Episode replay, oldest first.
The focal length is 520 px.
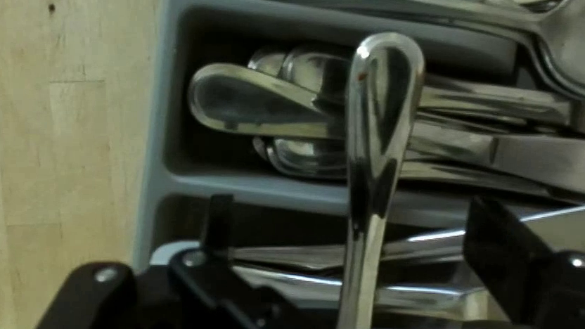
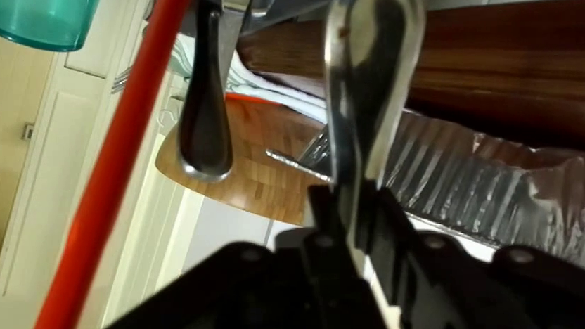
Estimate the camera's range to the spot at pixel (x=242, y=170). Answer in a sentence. The depth of the spot at pixel (x=242, y=170) is 59.0 centimetres.
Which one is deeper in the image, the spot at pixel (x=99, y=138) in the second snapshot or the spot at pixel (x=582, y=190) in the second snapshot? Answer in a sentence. Measured from the camera, the farther of the spot at pixel (x=582, y=190) in the second snapshot and the spot at pixel (x=99, y=138) in the second snapshot is the spot at pixel (x=99, y=138) in the second snapshot.
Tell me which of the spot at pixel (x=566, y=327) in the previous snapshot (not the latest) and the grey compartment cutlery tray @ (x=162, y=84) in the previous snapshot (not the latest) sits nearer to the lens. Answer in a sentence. Between the spot at pixel (x=566, y=327) in the previous snapshot (not the latest) and the grey compartment cutlery tray @ (x=162, y=84) in the previous snapshot (not the latest), the one more in the foreground is the spot at pixel (x=566, y=327) in the previous snapshot (not the latest).
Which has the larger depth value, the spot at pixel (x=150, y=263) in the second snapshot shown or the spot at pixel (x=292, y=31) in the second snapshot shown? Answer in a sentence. Out of the spot at pixel (x=150, y=263) in the second snapshot shown and the spot at pixel (x=292, y=31) in the second snapshot shown, the one further from the camera is the spot at pixel (x=150, y=263) in the second snapshot shown.
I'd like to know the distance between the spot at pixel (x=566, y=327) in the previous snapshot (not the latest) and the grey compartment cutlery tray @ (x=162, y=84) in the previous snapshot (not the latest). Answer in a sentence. The real-world distance between the spot at pixel (x=566, y=327) in the previous snapshot (not the latest) and the grey compartment cutlery tray @ (x=162, y=84) in the previous snapshot (not the latest) is approximately 13.2 centimetres.
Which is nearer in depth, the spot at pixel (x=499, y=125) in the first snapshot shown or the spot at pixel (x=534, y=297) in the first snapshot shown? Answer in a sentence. Looking at the spot at pixel (x=499, y=125) in the first snapshot shown and the spot at pixel (x=534, y=297) in the first snapshot shown, what sits nearer the lens is the spot at pixel (x=534, y=297) in the first snapshot shown.
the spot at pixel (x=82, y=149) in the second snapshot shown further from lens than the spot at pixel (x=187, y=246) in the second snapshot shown yes
